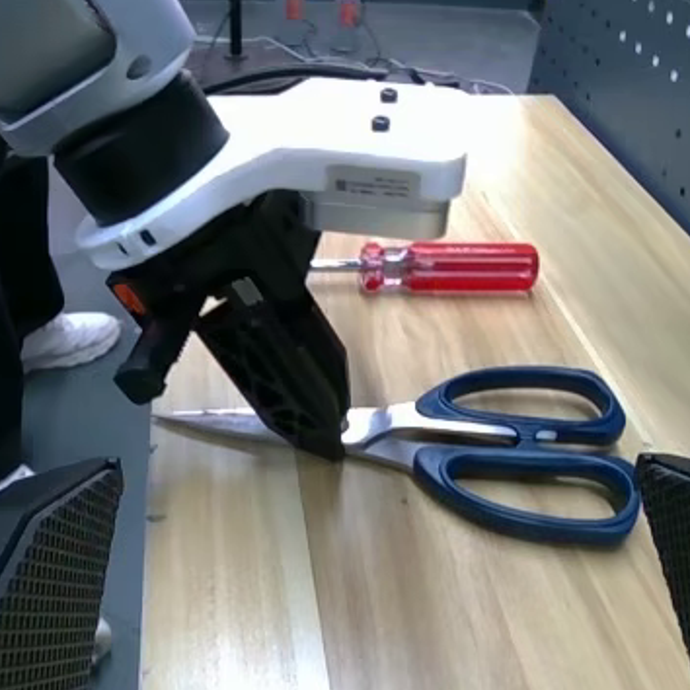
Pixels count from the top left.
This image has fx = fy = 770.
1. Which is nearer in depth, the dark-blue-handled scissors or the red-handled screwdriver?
Going with the dark-blue-handled scissors.
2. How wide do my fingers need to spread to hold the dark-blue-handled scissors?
I'd say 9.6 centimetres.
